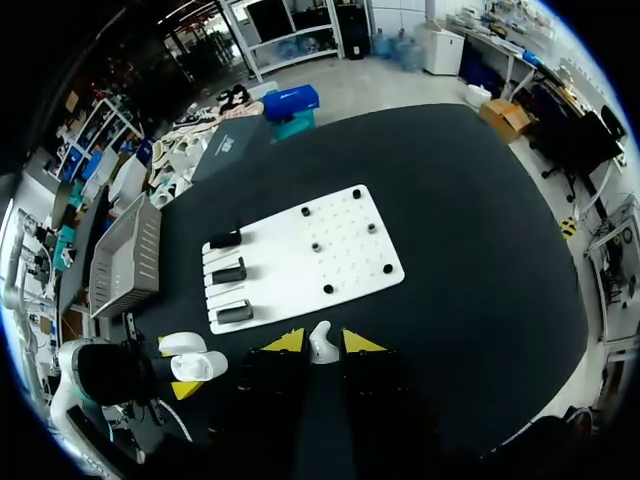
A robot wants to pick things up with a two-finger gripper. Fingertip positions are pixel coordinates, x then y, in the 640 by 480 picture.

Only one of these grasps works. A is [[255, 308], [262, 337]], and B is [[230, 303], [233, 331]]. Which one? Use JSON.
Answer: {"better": "B", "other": "finger_hits_object"}

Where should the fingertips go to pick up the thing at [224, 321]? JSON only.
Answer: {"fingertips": [[238, 301], [243, 329]]}

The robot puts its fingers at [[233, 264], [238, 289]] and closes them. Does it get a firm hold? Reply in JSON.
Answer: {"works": true}

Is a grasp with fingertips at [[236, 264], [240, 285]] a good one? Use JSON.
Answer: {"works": true}

